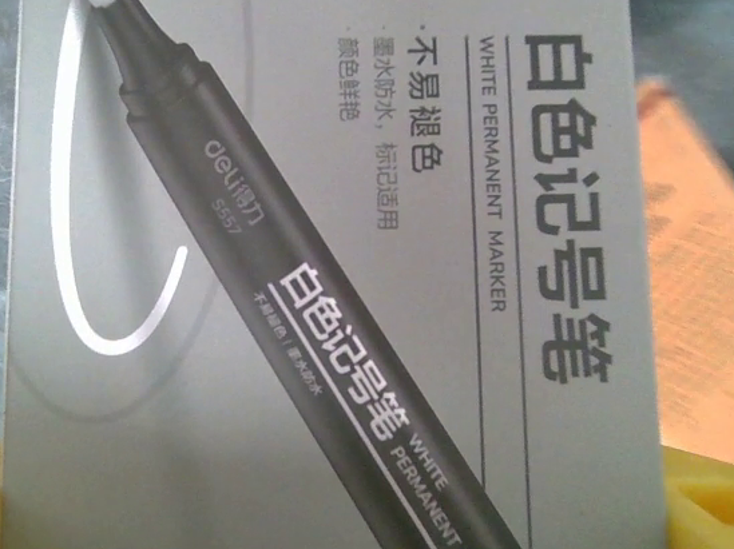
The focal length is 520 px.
the marker box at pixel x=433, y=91 fingertip range: 64 millimetres
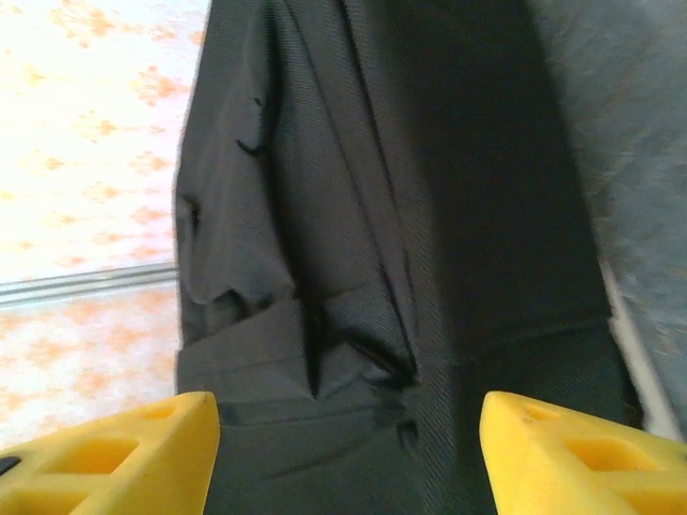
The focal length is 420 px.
the bag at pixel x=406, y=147 fingertip range: 81 millimetres
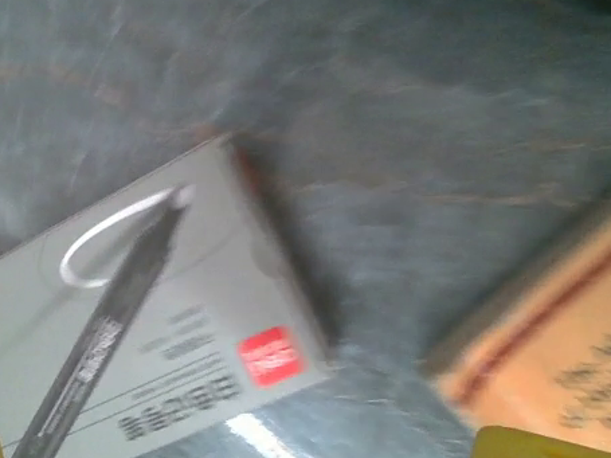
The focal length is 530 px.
the grey marker box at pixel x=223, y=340 fingertip range: 76 millimetres
